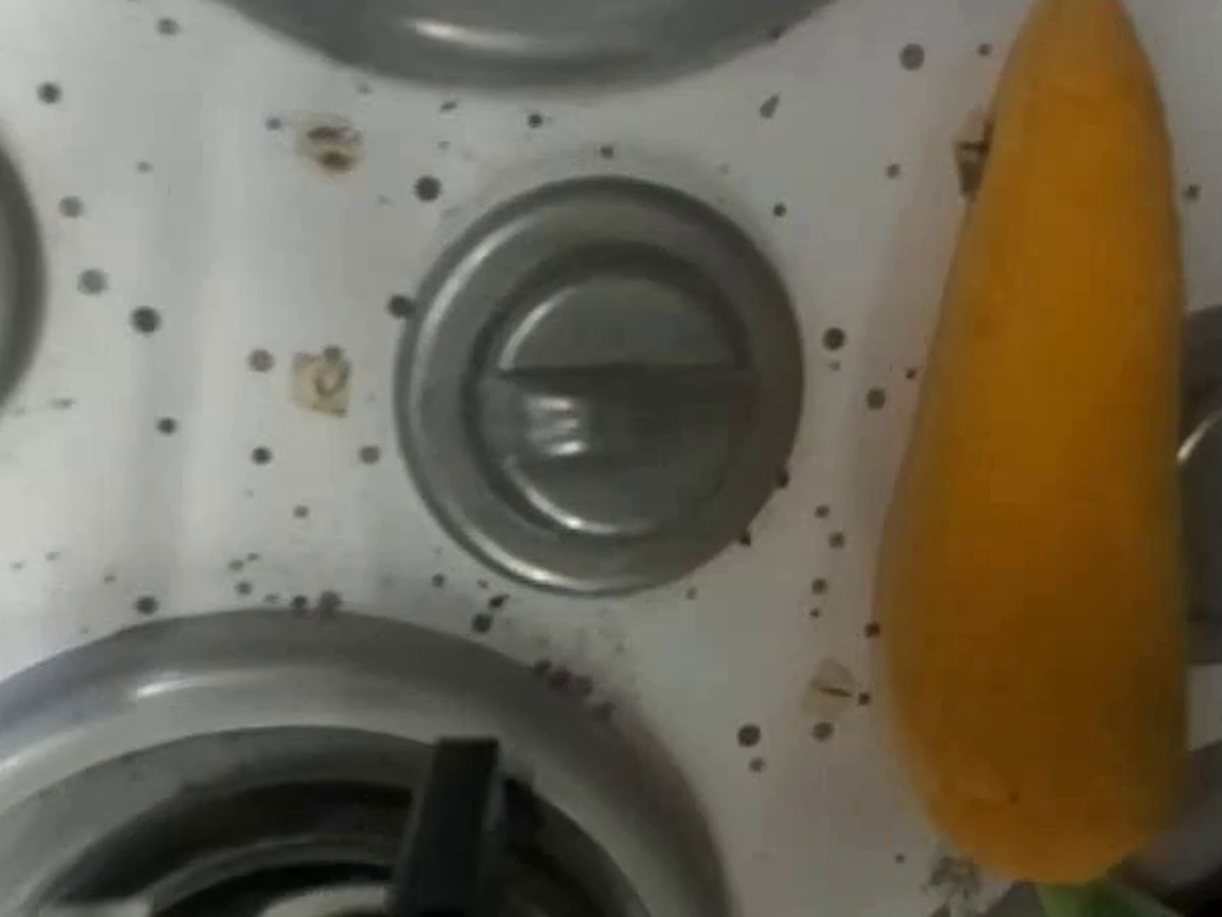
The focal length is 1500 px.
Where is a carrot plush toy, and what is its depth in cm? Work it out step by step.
Pixel: (1052, 454)
Endpoints: (880, 582), (1182, 549)
Size in the image = sqrt((1182 - 880)**2 + (582 - 549)**2) = 304 px
True size ~ 4.2 cm
Depth = focal length * true size / size in the image = 1500 * 4.2 / 304 = 20.7 cm
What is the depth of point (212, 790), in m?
0.20
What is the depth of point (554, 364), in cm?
20.1
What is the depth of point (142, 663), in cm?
19.7
